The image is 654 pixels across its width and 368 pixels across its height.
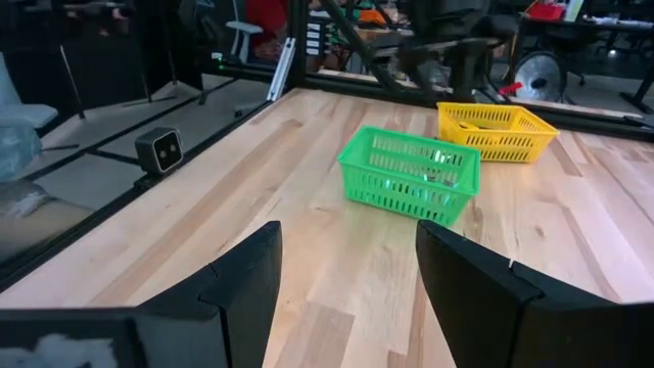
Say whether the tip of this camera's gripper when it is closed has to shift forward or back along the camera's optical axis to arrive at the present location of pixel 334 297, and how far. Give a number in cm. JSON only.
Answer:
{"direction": "forward", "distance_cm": 17.1}

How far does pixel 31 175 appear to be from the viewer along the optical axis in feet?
6.192

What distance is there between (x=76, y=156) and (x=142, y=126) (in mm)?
555

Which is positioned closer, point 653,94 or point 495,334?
point 495,334

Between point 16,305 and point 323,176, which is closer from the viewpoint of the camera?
point 16,305

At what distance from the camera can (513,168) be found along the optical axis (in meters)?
0.498

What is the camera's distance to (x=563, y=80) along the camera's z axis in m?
3.132

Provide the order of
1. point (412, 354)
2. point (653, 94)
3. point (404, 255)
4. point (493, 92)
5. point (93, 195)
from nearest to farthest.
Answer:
point (412, 354), point (404, 255), point (493, 92), point (93, 195), point (653, 94)

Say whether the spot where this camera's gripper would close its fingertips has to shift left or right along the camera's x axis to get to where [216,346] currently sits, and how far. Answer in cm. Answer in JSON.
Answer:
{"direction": "left", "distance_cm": 2.9}

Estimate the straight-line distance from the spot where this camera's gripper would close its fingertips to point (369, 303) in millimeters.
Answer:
189

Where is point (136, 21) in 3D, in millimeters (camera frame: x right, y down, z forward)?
(-1562, -1341, 2713)

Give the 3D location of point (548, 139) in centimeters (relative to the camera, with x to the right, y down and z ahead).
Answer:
(33.7, -6.8, 49.8)

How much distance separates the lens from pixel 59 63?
7.523 feet

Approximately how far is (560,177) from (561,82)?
3.415 m

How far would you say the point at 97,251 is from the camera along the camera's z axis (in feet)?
1.006

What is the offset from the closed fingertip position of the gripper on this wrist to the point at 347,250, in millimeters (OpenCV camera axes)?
(11, 47, 219)

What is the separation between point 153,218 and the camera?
35.1cm

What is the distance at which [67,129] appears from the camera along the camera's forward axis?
2408 mm

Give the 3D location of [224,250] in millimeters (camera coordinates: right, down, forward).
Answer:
(-97, 64, 318)

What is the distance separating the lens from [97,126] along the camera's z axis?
8.113 feet

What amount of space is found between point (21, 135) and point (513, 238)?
2432 millimetres

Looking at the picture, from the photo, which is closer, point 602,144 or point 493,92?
point 602,144

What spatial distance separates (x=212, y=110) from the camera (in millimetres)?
2902

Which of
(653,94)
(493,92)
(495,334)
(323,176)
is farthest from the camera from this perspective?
(653,94)

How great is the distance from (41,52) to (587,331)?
118.40 inches

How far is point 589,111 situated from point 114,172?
2.211 meters

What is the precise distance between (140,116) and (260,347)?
10.050 feet
